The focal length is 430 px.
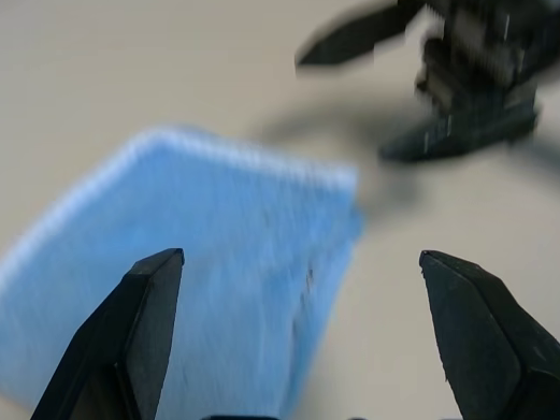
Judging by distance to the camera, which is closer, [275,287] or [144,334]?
[144,334]

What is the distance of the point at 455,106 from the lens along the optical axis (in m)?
0.230

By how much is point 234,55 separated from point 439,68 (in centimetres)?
19.1

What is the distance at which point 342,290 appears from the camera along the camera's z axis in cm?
23.6

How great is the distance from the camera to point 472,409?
0.089m

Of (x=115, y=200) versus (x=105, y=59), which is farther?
(x=105, y=59)

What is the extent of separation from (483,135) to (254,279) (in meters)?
0.132

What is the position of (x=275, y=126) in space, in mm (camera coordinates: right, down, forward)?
(-4, -62, 318)

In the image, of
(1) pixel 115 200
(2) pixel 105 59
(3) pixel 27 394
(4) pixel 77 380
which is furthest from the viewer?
(2) pixel 105 59

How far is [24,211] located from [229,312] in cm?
13.6

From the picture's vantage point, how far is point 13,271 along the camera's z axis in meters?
0.202

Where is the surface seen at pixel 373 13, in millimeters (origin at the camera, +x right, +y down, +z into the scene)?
(51, -109, 238)

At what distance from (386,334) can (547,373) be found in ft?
0.514

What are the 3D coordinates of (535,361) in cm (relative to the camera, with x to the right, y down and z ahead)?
(4.5, 2.7, 7.5)

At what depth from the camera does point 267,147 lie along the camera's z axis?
30.0cm

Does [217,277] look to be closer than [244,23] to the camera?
Yes

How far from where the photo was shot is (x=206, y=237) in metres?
0.228

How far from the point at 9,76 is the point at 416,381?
1.130 ft

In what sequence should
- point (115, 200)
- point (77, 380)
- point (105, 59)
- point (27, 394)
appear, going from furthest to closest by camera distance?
point (105, 59), point (115, 200), point (27, 394), point (77, 380)

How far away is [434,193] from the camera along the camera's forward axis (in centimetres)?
29.9

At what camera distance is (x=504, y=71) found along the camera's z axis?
20.9cm

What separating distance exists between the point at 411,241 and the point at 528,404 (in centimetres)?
19.7

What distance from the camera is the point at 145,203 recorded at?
23.6cm
